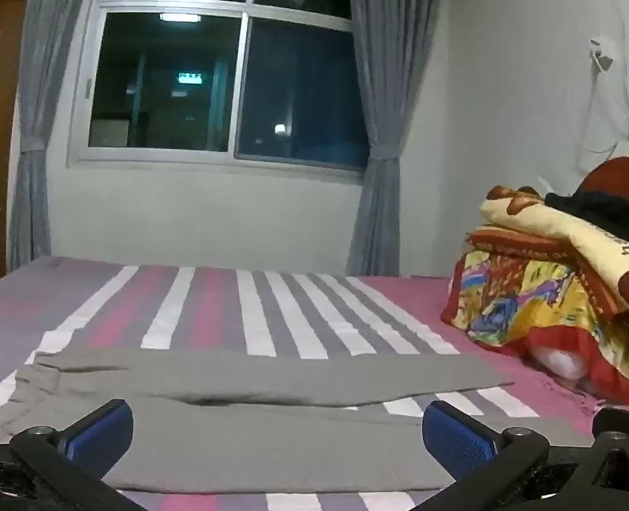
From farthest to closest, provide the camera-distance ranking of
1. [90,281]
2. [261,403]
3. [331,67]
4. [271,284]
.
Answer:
[331,67] → [271,284] → [90,281] → [261,403]

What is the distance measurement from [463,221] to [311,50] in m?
1.299

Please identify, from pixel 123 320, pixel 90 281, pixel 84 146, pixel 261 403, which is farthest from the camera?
pixel 84 146

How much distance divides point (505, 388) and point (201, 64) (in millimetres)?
2211

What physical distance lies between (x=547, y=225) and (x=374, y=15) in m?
1.883

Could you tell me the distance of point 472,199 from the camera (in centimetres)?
227.3

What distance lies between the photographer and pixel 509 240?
1109mm

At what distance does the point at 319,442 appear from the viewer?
1.793ft

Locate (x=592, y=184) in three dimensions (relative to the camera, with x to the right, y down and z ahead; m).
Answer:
(0.986, -0.275, 1.332)

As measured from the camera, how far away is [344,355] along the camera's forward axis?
87.5 cm

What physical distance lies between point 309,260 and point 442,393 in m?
1.765

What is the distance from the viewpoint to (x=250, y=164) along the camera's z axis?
2.349 metres

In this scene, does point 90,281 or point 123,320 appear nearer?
point 123,320

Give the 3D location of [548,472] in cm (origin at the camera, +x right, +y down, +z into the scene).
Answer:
(5.2, 4.5, 7.7)

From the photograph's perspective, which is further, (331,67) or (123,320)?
(331,67)

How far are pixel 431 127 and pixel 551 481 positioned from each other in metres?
2.704

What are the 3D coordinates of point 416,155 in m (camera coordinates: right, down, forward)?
(0.614, -0.602, 2.560)

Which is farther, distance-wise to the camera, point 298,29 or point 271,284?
point 298,29

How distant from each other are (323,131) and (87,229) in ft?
4.623

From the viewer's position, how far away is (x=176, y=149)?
2.265 m

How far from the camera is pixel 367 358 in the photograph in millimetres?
867

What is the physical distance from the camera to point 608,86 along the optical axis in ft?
4.318

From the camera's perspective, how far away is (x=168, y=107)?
2240 millimetres
